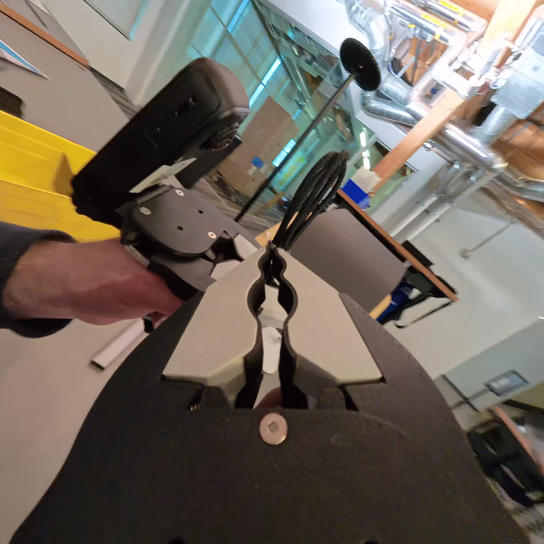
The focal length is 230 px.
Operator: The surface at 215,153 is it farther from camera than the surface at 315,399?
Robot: Yes
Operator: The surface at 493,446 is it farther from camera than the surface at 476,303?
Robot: No
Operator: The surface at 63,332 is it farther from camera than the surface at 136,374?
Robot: Yes
